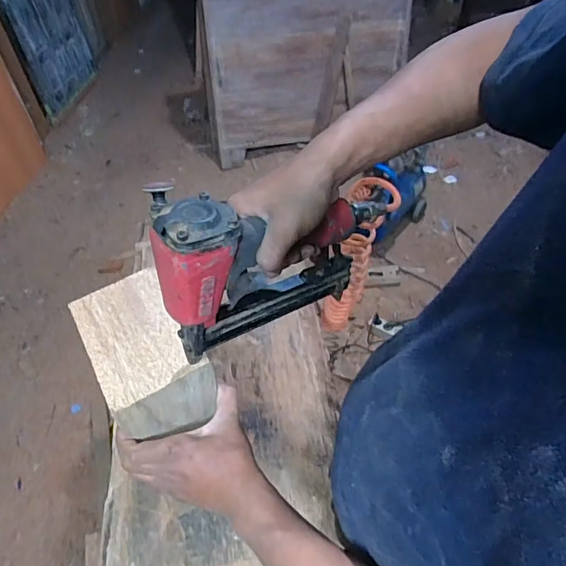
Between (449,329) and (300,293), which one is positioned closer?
(449,329)

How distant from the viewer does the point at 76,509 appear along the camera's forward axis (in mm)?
1510

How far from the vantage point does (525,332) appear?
26.0cm

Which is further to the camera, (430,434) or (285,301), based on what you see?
(285,301)

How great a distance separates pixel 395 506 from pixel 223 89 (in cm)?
264.3

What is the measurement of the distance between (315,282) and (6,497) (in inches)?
63.36

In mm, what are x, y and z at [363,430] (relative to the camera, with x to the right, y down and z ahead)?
(70, 128, 417)

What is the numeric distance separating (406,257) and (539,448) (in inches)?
79.36

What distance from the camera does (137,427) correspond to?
48.1cm

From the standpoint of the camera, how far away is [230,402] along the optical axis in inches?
20.49

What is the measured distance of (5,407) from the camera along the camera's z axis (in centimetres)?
170.9

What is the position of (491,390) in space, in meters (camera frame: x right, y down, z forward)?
(0.122, 0.063, 0.284)

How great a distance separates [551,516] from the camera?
0.753 feet

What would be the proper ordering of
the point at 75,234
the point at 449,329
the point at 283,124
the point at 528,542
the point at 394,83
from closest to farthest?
the point at 528,542, the point at 449,329, the point at 394,83, the point at 75,234, the point at 283,124

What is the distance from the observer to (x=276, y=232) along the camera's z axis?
38.5cm

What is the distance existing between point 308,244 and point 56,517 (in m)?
1.52

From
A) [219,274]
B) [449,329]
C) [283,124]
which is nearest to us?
[449,329]

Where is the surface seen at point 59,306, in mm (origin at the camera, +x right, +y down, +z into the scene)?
(-1032, 109, 2088)

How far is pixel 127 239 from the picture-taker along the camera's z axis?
2.29 m

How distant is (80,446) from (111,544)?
0.98m

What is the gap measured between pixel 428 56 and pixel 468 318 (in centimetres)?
26.6

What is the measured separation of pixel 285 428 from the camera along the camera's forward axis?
0.85 metres

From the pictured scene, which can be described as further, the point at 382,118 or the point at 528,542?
the point at 382,118
